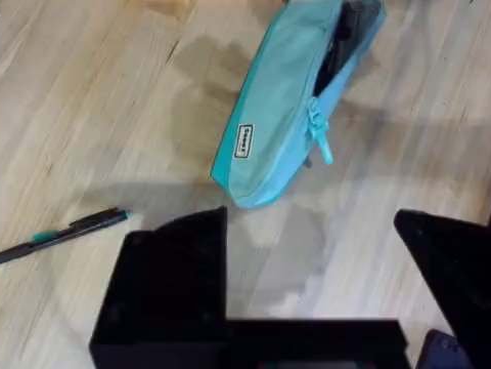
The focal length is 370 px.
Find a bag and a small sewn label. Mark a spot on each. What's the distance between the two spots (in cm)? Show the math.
Bag: at (320, 34), depth ≈ 33.2 cm
Small sewn label: at (246, 128), depth ≈ 35.6 cm
Offset across the image ≈ 10.3 cm
Depth offset = 35.6 - 33.2 = 2.4 cm
Distance = √(offset across the image² + depth offset²) = √(10.3² + 2.4²) = 10.6 cm
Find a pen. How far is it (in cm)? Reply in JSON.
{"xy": [106, 218], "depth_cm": 36.3}
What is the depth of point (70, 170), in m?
0.371
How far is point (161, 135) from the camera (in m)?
0.388
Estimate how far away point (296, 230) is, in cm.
39.9
